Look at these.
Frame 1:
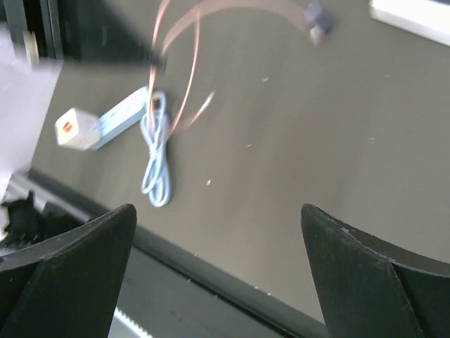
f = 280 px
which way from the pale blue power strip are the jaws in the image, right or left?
right
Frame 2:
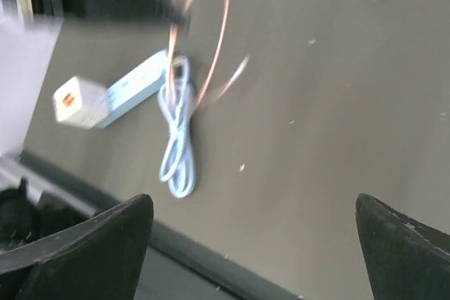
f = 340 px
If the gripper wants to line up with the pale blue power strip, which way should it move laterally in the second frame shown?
left
